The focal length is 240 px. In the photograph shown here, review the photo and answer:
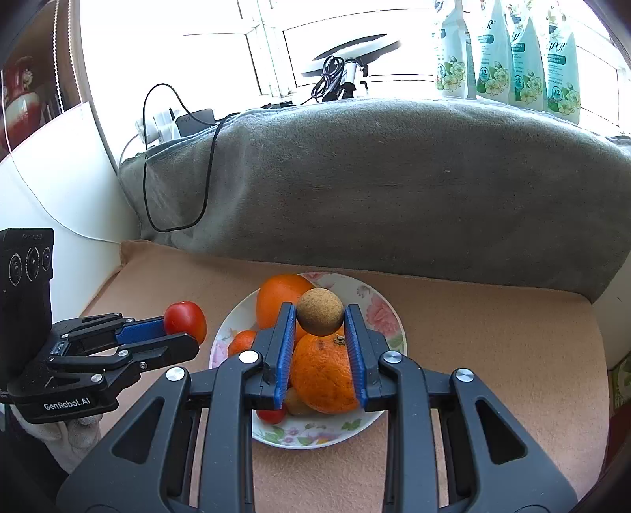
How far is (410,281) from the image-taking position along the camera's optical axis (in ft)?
0.81

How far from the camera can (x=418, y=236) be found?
20.9 cm

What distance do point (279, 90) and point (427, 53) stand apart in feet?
2.00

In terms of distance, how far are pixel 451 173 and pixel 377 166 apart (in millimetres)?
59

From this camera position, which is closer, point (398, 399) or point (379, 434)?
point (398, 399)

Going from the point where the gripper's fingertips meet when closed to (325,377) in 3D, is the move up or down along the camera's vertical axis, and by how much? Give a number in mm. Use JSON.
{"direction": "down", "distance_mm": 41}

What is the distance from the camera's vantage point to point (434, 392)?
6.2 centimetres

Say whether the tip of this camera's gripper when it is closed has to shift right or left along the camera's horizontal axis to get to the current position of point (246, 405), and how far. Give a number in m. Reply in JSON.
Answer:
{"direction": "left", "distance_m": 0.023}

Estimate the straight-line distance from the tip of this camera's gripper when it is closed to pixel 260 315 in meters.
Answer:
0.10

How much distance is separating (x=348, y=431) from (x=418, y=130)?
0.22 metres

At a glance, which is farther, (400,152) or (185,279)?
(185,279)

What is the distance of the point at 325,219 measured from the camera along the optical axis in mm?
229

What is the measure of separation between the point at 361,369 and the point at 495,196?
0.562 feet

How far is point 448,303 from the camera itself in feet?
0.71

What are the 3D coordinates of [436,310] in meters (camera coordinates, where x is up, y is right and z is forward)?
(-0.061, 0.119, 0.216)

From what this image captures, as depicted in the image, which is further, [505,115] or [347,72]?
[347,72]

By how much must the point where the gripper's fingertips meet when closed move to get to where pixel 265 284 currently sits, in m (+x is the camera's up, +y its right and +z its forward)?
(0.004, -0.049, 0.090)

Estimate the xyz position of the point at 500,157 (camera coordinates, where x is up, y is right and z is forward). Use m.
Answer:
(0.068, 0.135, 0.132)

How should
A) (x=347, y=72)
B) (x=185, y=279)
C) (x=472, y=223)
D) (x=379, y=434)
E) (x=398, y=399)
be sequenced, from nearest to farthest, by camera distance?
(x=398, y=399), (x=379, y=434), (x=472, y=223), (x=347, y=72), (x=185, y=279)

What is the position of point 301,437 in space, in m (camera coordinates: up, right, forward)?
(-0.137, -0.011, 0.139)

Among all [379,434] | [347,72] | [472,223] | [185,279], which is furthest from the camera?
[185,279]

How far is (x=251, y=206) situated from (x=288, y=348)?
17.9cm

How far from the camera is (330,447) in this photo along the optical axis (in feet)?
0.48

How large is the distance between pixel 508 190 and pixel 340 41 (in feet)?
1.89

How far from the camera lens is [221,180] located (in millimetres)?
259

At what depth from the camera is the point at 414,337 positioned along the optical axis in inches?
8.04

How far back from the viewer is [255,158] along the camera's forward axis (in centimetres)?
21.0
